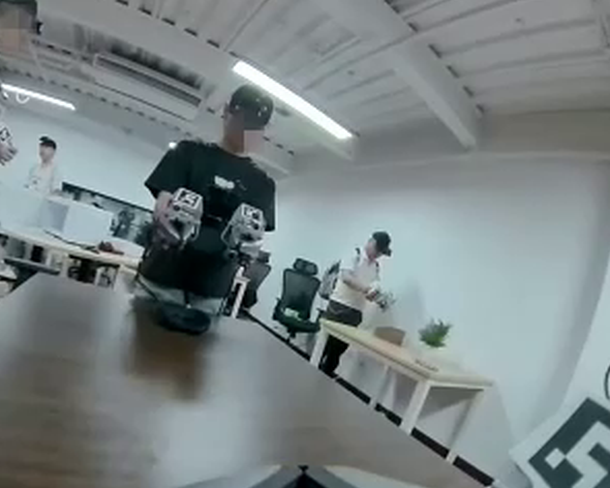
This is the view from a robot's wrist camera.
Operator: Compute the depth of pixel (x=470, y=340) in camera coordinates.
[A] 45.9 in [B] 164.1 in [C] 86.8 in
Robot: C
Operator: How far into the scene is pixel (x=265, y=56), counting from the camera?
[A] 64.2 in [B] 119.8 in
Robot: B
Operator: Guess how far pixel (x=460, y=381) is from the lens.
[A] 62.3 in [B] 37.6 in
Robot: A
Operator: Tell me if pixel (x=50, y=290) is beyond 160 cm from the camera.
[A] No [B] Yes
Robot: A
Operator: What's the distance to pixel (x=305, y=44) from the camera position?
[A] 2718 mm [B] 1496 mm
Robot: A
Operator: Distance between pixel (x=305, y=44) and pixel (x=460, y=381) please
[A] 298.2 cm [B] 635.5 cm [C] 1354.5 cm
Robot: A
